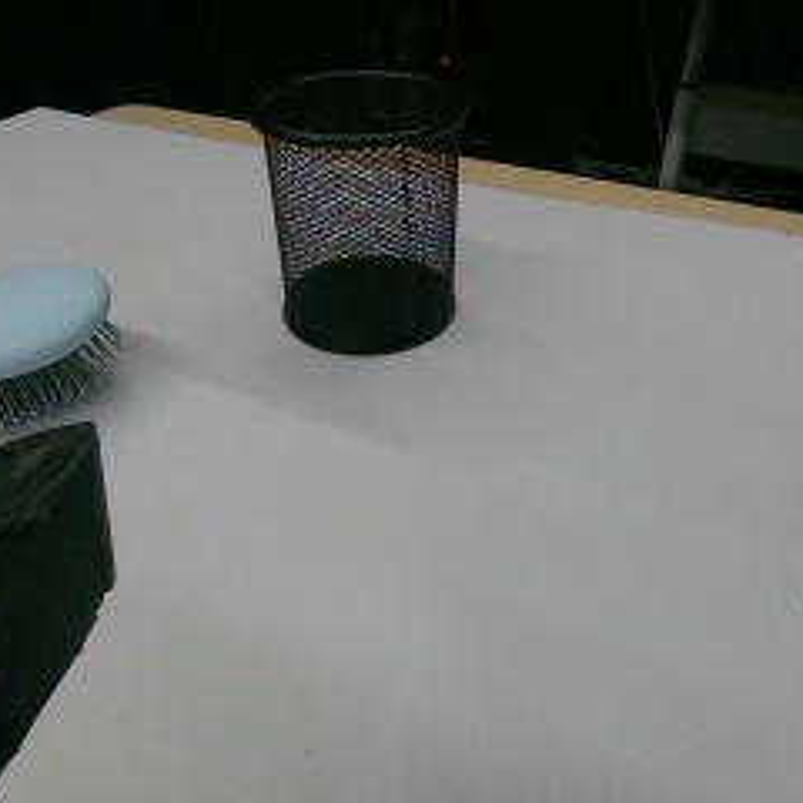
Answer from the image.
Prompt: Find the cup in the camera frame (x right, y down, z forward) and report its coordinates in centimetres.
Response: (-1.1, -9.1, 26.3)

